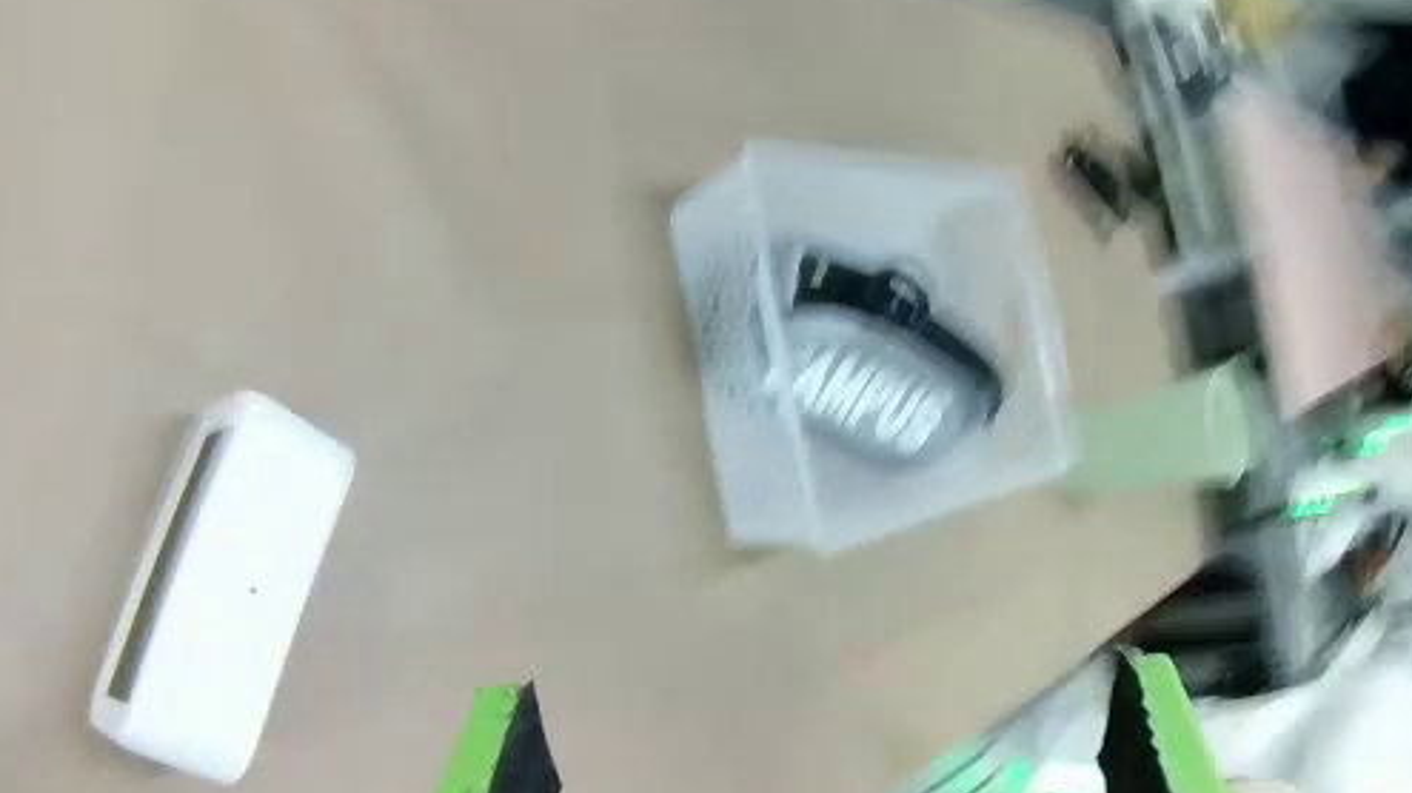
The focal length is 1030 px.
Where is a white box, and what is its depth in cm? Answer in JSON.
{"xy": [939, 223], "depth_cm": 73.6}
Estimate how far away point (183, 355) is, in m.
0.38
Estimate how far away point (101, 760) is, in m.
0.33
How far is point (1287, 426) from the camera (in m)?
1.75
